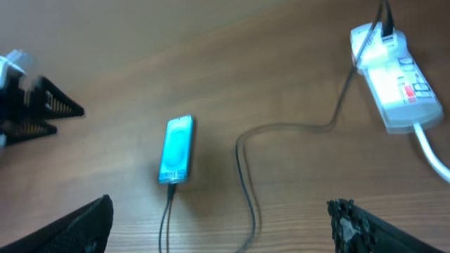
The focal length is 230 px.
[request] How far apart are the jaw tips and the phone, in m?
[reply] Distance from the fingertips to the phone: 0.381 m.
